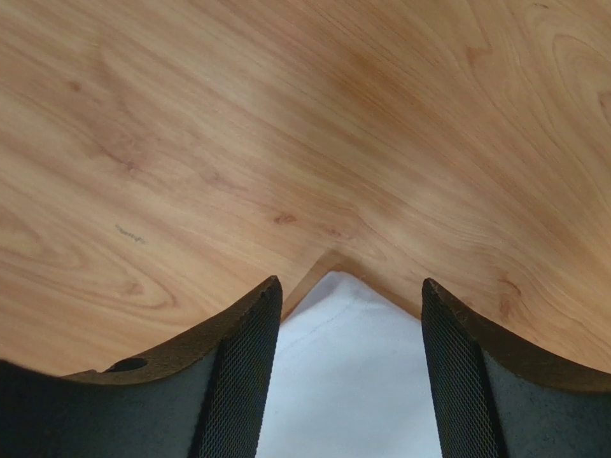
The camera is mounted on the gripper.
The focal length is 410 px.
The straight-line distance between the gripper tips and the white cloth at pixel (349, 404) is 10.4 centimetres.
